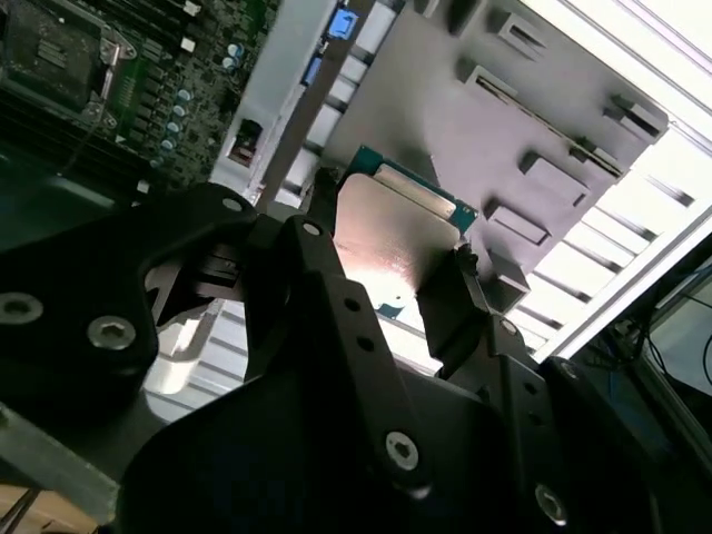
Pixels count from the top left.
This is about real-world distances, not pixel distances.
Going straight from point <547, 385> to point <683, 324> covers 1546 mm.
Point <660, 152> has a depth from the camera of 351 mm.
The Euclidean distance from point <319, 127> to point <660, 152> measures 274 mm.
Point <319, 127> has a depth from the camera of 349 mm.
Judging by eye, point <683, 324> is 1318 mm from the camera.
Of point <46, 229> and point <547, 385>, the more remote from the camera is point <46, 229>.
The distance from the camera to point <386, 111> exceeds that to point <447, 354> by 206 mm.
